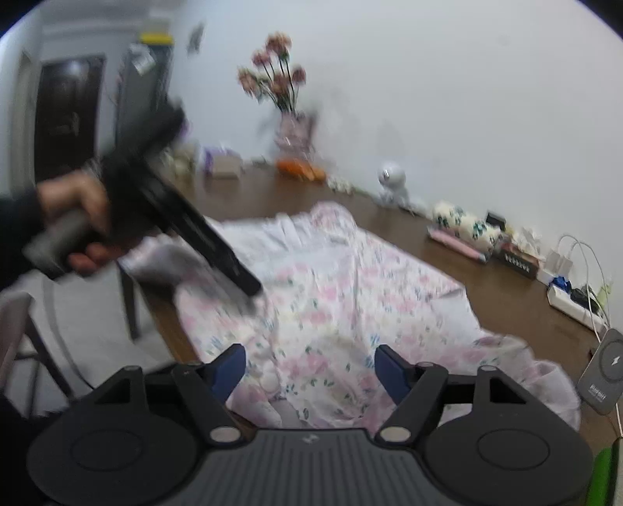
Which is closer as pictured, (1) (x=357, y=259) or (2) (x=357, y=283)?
(2) (x=357, y=283)

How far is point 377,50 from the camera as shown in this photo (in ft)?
2.511

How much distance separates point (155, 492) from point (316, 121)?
1229mm

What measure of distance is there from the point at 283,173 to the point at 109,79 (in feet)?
10.998

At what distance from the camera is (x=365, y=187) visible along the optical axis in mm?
975

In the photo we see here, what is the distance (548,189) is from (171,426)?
33.41 inches

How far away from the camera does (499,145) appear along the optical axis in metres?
0.609

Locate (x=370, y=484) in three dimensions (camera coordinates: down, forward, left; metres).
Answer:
(0.036, 0.041, -0.010)

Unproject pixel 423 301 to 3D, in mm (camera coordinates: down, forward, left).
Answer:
(27, 356, -143)

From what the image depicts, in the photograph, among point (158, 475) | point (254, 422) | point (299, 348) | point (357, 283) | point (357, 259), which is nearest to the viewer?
point (158, 475)

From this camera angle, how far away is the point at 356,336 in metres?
0.281

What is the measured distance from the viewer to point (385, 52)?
29.51 inches

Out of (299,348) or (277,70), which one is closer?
(299,348)

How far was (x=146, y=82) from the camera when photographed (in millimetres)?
2096

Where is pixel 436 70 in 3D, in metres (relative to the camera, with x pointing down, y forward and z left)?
(-0.646, 0.656, -0.377)

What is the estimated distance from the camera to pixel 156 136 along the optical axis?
0.191m

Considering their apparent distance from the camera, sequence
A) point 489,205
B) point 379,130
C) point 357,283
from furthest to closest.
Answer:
point 379,130 → point 489,205 → point 357,283

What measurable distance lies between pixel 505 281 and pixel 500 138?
16.33 inches

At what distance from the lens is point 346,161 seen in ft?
3.299

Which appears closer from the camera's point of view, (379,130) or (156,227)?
(156,227)

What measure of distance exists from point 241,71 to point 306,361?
1231 millimetres

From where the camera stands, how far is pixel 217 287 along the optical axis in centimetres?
27.7

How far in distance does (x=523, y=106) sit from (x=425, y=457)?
2.858 ft
